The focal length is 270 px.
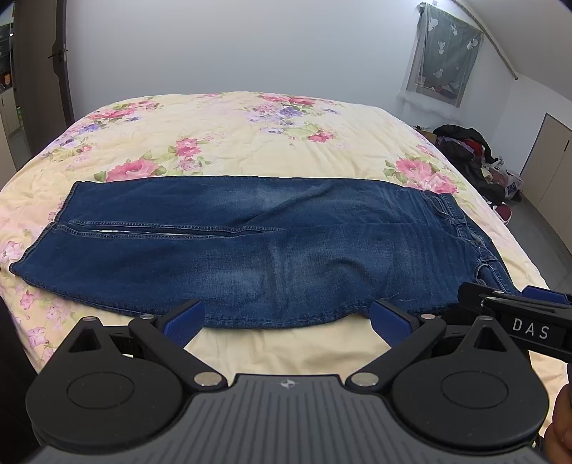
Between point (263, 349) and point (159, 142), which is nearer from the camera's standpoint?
point (263, 349)

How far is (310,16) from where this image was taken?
5.417 ft

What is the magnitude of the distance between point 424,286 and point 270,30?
2.231 meters

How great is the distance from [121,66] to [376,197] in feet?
7.688

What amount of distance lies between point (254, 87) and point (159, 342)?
2357 millimetres

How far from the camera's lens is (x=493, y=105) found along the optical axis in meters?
2.344

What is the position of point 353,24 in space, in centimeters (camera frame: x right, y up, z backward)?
(57.9, 187.0, -173.2)

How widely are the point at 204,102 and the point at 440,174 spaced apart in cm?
97.2

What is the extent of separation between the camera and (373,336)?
0.341m

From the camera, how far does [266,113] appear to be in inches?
37.37

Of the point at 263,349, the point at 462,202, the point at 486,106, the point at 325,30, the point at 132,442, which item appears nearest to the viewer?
the point at 132,442

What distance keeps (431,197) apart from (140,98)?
4.460ft

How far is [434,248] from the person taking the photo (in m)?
0.462

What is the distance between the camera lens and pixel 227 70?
6.130ft

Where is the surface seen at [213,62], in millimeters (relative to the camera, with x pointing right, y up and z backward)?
(-605, 1447, -1796)

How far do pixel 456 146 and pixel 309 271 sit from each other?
212.7 cm

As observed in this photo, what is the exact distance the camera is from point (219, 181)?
581mm

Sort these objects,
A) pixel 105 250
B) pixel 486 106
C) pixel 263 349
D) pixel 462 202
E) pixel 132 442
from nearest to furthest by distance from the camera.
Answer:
1. pixel 132 442
2. pixel 263 349
3. pixel 105 250
4. pixel 462 202
5. pixel 486 106

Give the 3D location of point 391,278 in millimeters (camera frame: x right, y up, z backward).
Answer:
(173, -65, -418)

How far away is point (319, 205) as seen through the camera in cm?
56.0

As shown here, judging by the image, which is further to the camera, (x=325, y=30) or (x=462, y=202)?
(x=325, y=30)

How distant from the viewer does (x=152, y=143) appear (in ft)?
2.293

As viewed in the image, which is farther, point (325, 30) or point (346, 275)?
point (325, 30)
